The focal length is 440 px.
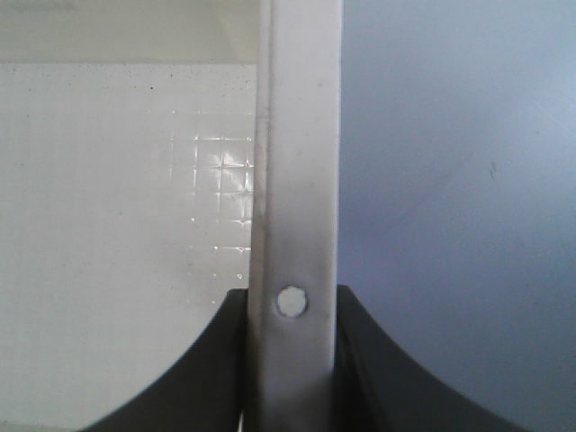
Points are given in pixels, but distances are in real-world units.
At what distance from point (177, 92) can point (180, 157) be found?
0.153 ft

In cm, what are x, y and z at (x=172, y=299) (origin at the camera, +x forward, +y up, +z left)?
(30.5, -6.6, 7.8)

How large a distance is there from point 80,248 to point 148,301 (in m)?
0.062

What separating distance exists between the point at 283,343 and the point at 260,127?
0.145ft

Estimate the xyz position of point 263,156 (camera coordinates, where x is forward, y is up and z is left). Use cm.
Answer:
(9.4, 1.0, 0.5)

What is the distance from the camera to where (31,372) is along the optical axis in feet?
1.051

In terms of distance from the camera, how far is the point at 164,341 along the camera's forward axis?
304mm

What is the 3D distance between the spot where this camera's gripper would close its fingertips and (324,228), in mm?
39

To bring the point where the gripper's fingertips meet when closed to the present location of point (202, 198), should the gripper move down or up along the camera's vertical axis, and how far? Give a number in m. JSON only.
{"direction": "up", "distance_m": 0.032}

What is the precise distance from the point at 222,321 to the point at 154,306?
22.3 cm

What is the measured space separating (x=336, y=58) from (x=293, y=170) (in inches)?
0.98

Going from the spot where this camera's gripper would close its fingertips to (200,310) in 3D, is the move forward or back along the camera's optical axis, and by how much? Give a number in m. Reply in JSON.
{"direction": "forward", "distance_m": 0.181}

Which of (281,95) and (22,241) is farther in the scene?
(22,241)

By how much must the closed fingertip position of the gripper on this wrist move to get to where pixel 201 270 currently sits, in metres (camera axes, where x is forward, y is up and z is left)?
(0.185, -0.017, 0.059)

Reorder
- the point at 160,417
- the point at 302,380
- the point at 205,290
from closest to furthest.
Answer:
the point at 160,417 → the point at 302,380 → the point at 205,290

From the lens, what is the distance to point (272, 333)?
0.088 metres

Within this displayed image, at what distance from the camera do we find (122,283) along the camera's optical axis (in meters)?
0.310

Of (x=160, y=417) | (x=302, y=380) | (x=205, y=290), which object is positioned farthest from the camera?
(x=205, y=290)

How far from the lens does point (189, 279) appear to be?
12.02 inches

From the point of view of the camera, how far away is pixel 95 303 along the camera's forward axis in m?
0.310

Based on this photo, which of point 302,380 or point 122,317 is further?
point 122,317

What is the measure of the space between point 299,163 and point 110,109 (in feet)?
0.878

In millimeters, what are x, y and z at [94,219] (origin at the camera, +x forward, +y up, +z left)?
(317, -12, 135)

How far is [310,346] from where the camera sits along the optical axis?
3.51 inches

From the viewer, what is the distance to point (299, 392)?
0.288 feet

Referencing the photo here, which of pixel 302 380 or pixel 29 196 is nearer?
pixel 302 380

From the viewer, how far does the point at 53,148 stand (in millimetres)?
324
